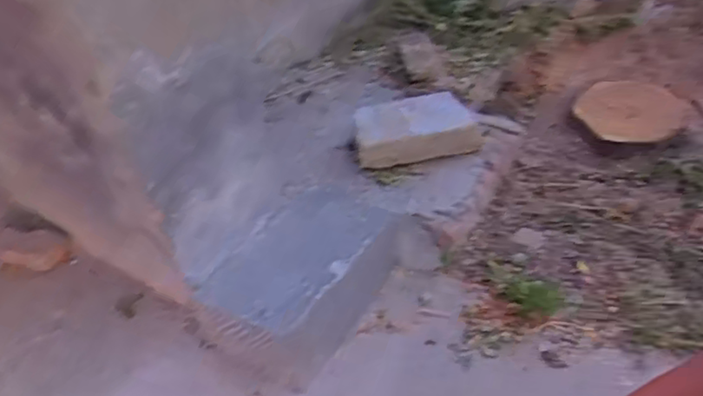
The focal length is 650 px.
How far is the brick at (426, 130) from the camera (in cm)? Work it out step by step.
Opposite edges: (355, 142), (477, 120)
Physical size ≈ 35.7 cm
Apparent size = √((477 − 355)² + (142 − 120)²) = 124 px
Depth = focal length × physical size ÷ apparent size = 650 × 35.7 ÷ 124 = 187.1 cm
